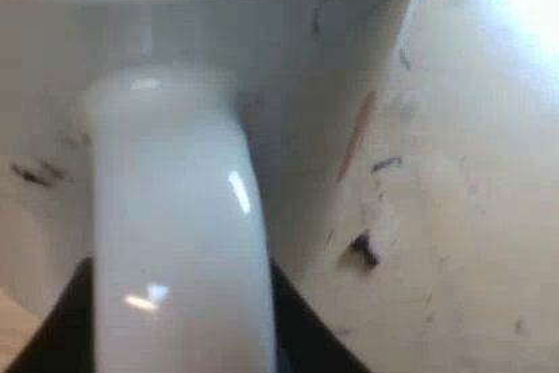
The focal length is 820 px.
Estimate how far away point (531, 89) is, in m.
0.260
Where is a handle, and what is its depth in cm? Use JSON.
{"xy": [182, 280], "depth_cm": 7.5}
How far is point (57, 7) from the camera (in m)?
0.085
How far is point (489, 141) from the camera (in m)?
0.249
